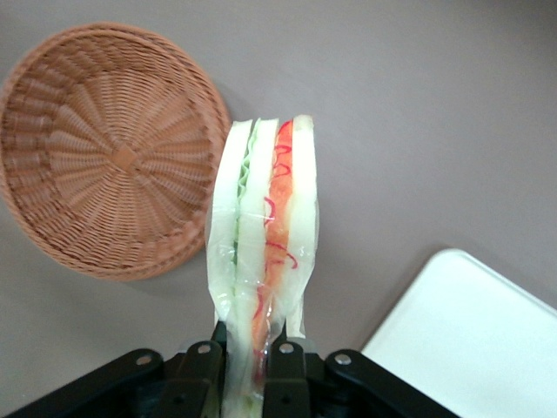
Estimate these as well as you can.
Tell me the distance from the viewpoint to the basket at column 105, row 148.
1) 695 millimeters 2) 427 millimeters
2)
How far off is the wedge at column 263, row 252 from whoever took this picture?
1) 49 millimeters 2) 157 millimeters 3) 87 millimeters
2)
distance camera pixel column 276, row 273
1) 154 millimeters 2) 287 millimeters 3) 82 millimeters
1)
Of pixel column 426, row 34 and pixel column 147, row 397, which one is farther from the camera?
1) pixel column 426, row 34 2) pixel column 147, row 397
1)
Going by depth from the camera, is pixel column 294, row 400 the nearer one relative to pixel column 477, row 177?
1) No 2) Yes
2)
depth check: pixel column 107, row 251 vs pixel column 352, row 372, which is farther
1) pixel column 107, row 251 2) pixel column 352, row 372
1)
